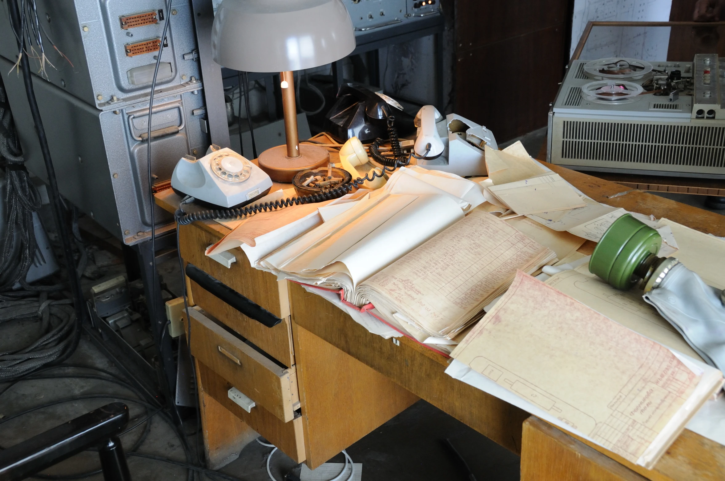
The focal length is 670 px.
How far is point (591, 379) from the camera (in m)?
0.78
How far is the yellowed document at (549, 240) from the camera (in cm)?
110.5
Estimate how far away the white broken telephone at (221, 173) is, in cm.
132.7
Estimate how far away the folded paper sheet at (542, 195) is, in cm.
121.5
